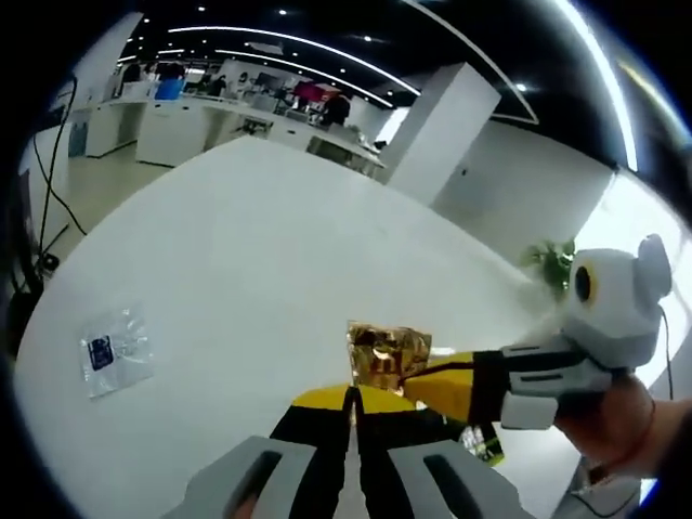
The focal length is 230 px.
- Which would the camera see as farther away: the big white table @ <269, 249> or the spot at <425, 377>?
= big white table @ <269, 249>
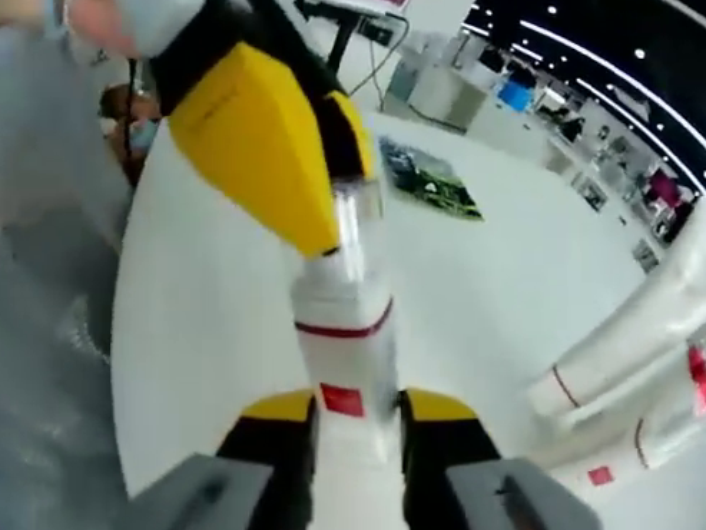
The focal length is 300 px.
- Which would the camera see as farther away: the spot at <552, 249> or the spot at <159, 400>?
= spot at <552, 249>
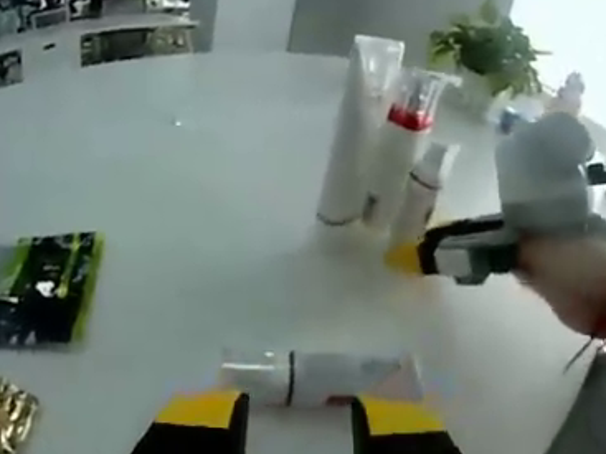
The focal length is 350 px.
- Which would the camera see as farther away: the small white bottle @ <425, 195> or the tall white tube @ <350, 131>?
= small white bottle
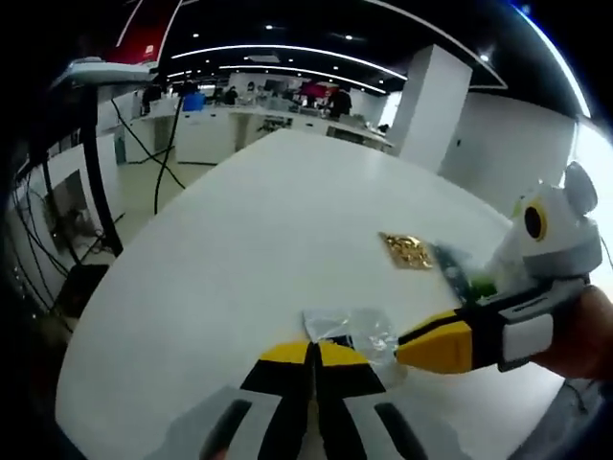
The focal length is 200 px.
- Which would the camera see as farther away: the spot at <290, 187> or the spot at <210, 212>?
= spot at <290, 187>
